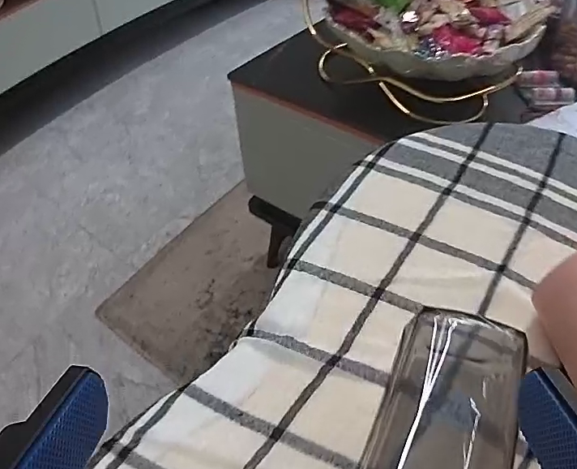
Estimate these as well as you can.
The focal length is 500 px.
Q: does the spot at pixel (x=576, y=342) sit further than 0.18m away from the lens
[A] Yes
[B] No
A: A
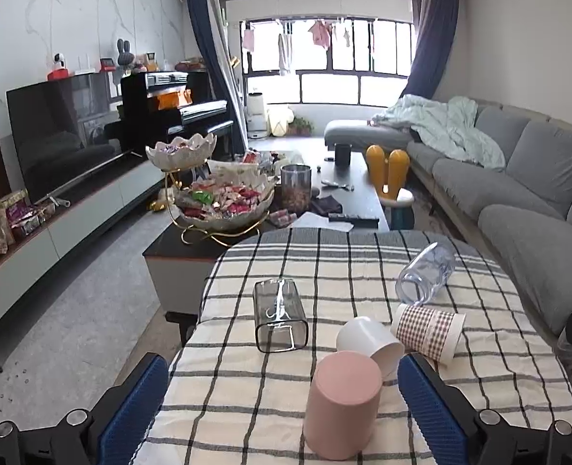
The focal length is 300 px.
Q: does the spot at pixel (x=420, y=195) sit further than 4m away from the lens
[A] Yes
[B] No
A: B
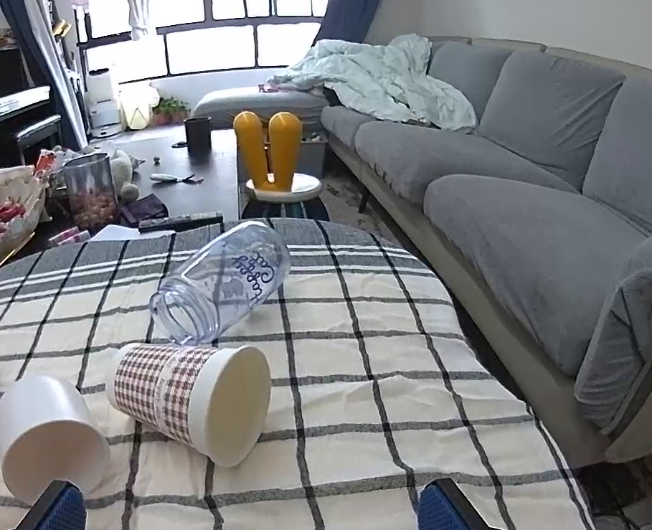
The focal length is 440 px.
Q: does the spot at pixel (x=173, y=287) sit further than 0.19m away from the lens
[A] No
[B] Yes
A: B
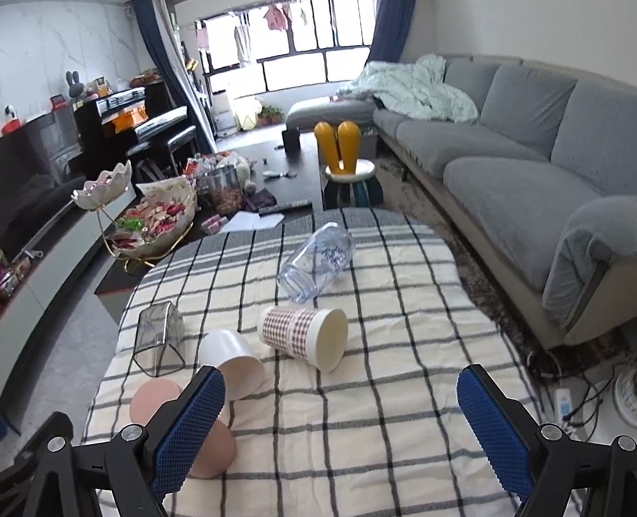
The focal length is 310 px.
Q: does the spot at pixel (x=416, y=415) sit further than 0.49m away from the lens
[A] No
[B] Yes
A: A
